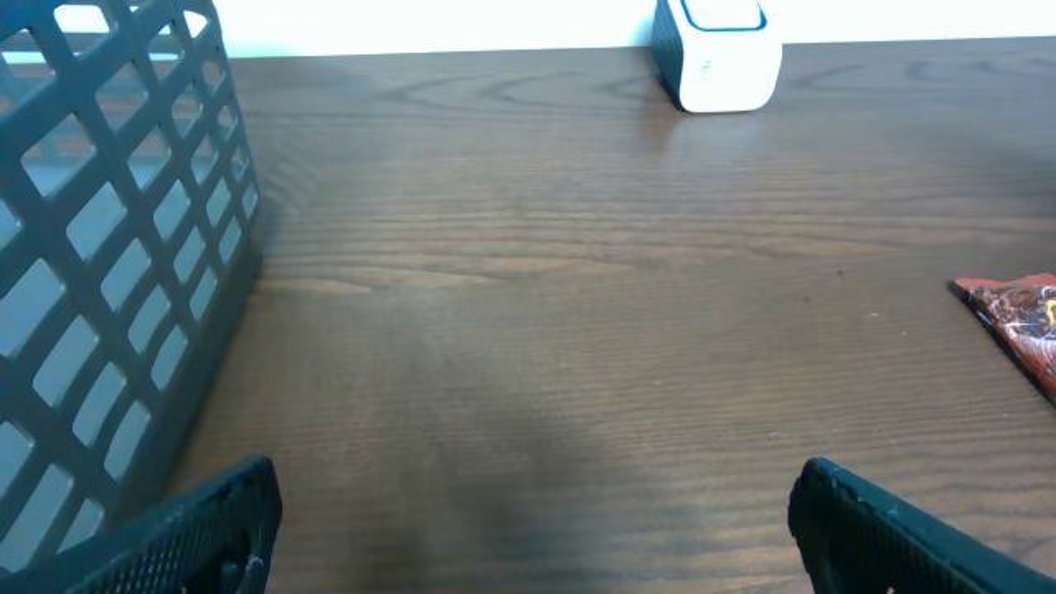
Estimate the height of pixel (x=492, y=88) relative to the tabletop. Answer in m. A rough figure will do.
It's 0.00 metres up.
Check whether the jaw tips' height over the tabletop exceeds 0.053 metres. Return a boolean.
true
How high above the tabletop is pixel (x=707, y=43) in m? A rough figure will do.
Its height is 0.06 metres.
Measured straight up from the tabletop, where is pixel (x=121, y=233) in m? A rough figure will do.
It's 0.11 metres up.
